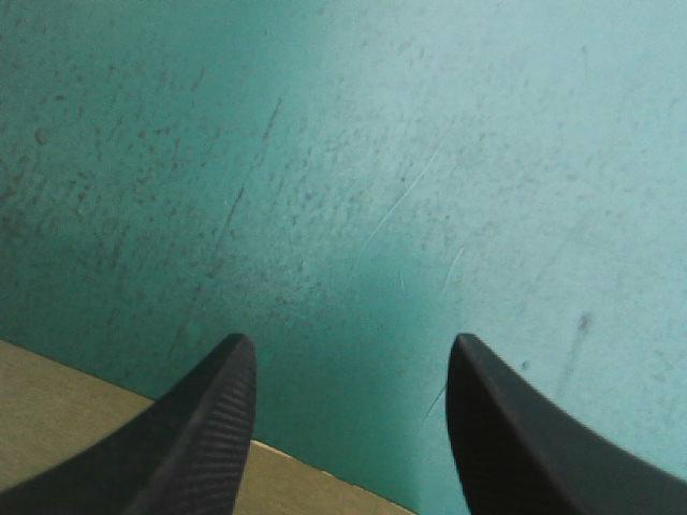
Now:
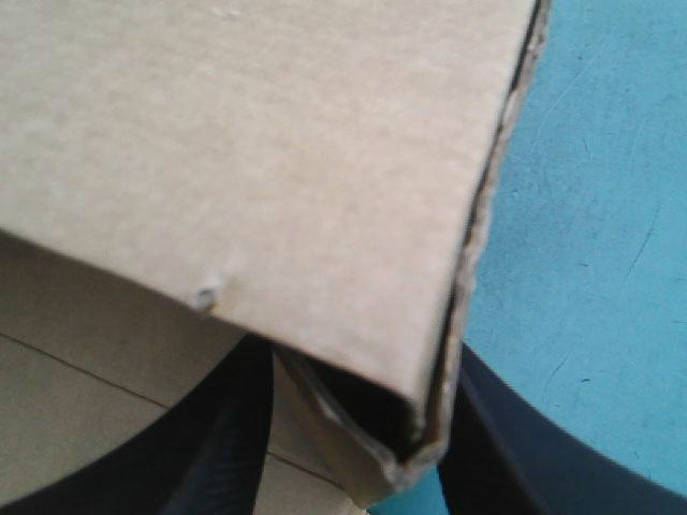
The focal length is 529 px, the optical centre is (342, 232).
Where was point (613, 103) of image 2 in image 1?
[430, 232]
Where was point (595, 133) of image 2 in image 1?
[409, 266]
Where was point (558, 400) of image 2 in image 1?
out of view
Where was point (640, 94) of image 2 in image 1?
[458, 222]
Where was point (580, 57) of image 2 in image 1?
[401, 177]
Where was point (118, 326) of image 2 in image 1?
out of view
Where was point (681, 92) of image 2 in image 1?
[500, 218]
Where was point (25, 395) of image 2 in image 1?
out of view
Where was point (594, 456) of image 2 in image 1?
on the gripper
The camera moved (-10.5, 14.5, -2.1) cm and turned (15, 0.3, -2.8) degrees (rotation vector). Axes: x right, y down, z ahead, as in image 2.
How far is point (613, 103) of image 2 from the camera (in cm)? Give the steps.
Match in image 1: (430, 232)
Lens distortion: small
Corrected for the turn = (430, 232) rotated by (-15, -0.3, 2.8) degrees = (427, 378)
Disparity in y = 378 − 103 = 275 px
Pixels from centre = 378 − 232 = 146 px
Depth = (focal length × move down − pixels from centre × move ahead) ÷ disparity = (529 × 14.5 − 146 × (-2.1)) ÷ 275 = (7670.5 − (-306.6)) ÷ 275 = 7977.1 ÷ 275 = 29.0 cm
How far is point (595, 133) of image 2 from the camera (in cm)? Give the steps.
Match in image 1: (409, 266)
Lens distortion: small
Corrected for the turn = (409, 266) rotated by (-15, -0.3, 2.8) degrees = (404, 414)
Disparity in y = 414 − 133 = 281 px
Pixels from centre = 414 − 232 = 182 px
Depth = (focal length × move down − pixels from centre × move ahead) ÷ disparity = (529 × 14.5 − 182 × (-2.1)) ÷ 281 = (7670.5 − (-382.2)) ÷ 281 = 8052.7 ÷ 281 = 28.7 cm
